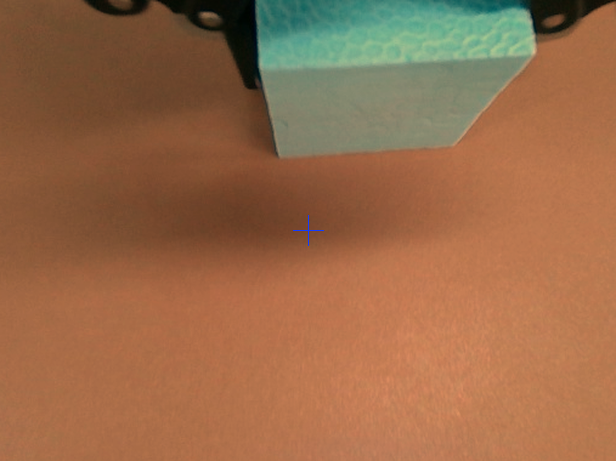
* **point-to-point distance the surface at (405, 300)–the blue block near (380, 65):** 77 millimetres
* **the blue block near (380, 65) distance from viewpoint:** 103 millimetres
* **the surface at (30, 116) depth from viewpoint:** 160 millimetres
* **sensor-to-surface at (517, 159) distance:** 156 millimetres
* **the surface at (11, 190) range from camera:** 157 millimetres
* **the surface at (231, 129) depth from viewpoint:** 159 millimetres
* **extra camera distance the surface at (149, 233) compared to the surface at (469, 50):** 53 millimetres
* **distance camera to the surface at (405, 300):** 150 millimetres
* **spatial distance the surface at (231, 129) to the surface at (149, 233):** 43 millimetres
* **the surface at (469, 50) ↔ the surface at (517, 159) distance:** 67 millimetres
